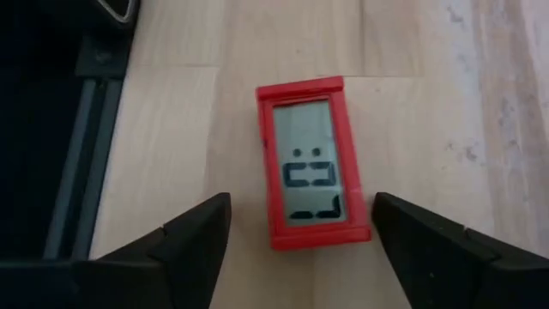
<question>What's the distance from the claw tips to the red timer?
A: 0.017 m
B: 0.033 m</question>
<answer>A: 0.017 m</answer>
